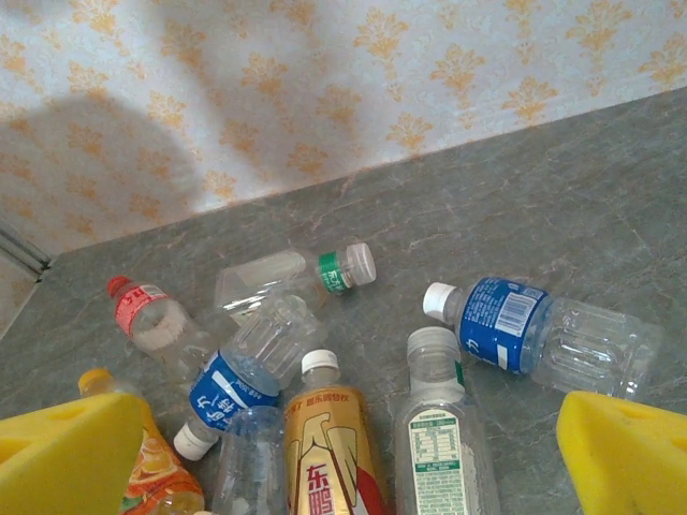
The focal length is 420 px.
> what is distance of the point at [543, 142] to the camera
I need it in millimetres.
About 483 millimeters.
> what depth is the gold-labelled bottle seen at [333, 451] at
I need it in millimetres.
About 270 millimeters.
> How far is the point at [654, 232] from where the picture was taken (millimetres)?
About 360 millimeters.
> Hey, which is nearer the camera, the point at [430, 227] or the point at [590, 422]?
The point at [590, 422].
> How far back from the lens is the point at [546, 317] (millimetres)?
About 285 millimeters.
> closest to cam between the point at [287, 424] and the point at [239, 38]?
The point at [287, 424].
